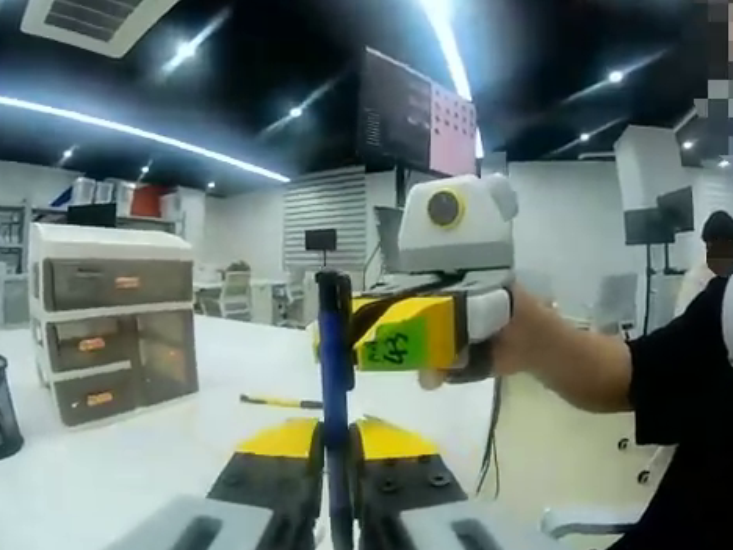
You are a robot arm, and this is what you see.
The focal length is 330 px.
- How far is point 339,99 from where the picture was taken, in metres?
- 3.279 m
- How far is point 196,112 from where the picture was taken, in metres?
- 3.050 m
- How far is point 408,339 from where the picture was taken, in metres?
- 0.113 m
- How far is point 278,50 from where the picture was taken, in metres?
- 2.302 m
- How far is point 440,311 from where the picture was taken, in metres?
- 0.122 m
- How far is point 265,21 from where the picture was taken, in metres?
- 1.892 m
